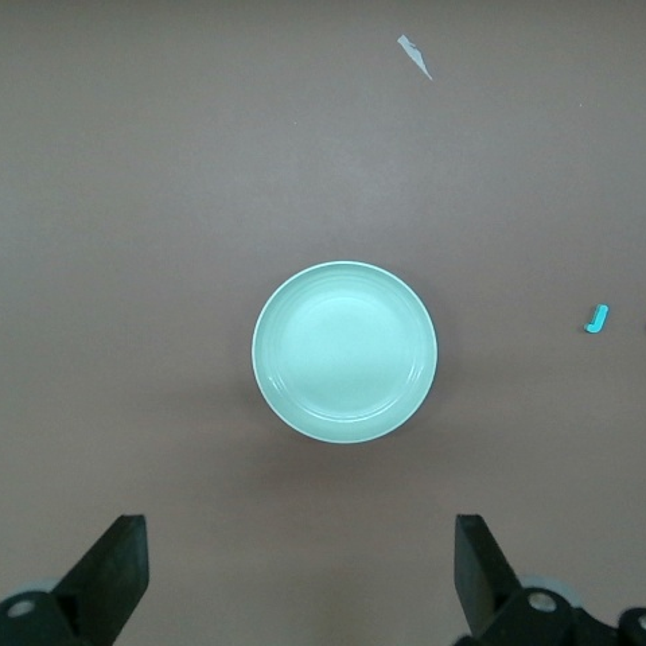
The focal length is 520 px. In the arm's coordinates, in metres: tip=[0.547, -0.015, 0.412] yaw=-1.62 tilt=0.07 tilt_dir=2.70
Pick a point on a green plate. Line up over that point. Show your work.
Green plate: pixel (345, 337)
Spot straight below the gripper: (336, 327)
Gap right in the image ≈ 0.010 m
Gap up in the image ≈ -0.011 m
Image right, in the arm's axes = (cos(yaw), sin(yaw)) = (cos(-1.62), sin(-1.62)) = (-0.049, -0.999)
Image up, in the arm's axes = (-sin(yaw), cos(yaw)) = (0.999, -0.049)
Move = gap right × image right + gap up × image up = 0.010 × (-0.049, -0.999) + (-0.011) × (0.999, -0.049) = (-0.011, -0.009) m
Target = tip + move = (0.547, -0.015) + (-0.011, -0.009) = (0.536, -0.024) m
Length of the move = √((-0.011)² + (-0.009)²) = 0.014 m
Lined up before the move (within 0.02 m)? 0.014 < 0.02, so yes
